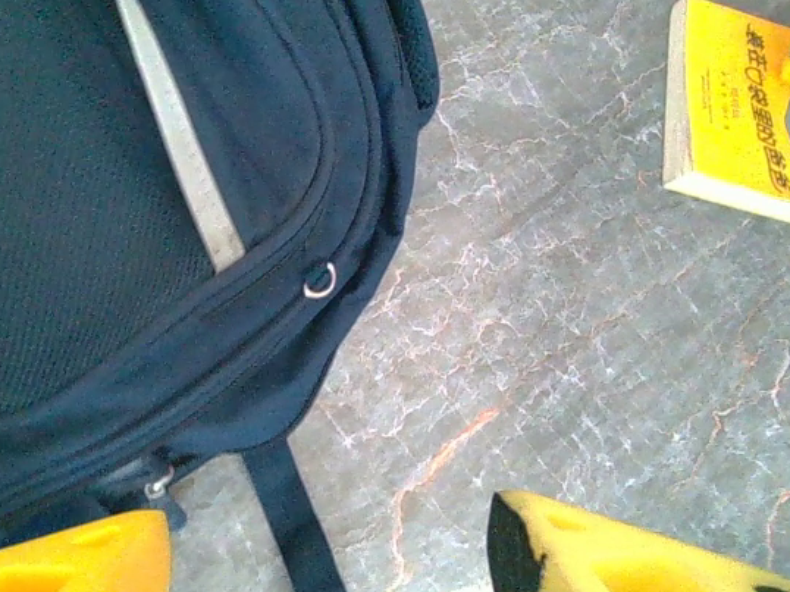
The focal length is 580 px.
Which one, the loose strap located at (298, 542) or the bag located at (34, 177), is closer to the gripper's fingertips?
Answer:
bag
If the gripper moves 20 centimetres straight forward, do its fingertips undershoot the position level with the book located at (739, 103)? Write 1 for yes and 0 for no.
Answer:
1
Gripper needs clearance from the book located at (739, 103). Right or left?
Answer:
left
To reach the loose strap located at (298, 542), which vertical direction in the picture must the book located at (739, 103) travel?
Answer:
down
